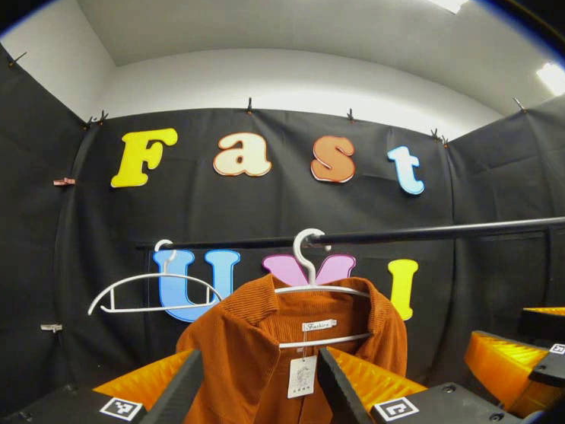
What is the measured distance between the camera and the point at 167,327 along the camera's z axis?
728 mm

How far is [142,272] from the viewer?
791 millimetres

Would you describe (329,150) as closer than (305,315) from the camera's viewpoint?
No

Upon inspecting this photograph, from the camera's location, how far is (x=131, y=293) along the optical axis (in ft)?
2.49

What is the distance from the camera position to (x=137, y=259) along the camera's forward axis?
0.80 metres

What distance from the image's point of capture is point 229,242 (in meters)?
0.43

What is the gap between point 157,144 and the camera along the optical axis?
94.3 centimetres

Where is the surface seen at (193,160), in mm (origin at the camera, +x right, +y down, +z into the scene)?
(-363, -253, 945)

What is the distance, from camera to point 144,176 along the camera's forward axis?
0.89 meters

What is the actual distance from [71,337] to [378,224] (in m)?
1.46

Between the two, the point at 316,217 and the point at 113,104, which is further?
the point at 113,104

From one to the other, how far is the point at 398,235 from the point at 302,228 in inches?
25.80

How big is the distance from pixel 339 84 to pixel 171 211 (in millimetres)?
1530

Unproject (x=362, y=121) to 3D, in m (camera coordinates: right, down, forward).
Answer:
(0.412, -0.534, 1.126)

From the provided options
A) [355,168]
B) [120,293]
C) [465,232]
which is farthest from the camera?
[355,168]

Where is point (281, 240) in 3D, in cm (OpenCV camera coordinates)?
(-0.1, 5.1, 37.8)

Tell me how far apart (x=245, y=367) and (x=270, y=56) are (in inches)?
87.08

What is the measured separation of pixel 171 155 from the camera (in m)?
0.94

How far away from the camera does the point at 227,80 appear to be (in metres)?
1.49

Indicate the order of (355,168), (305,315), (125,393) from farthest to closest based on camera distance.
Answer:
(355,168) > (305,315) > (125,393)

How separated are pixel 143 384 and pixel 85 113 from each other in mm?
2142

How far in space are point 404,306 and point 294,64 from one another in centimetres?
197.0

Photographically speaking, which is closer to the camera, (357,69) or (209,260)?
(209,260)
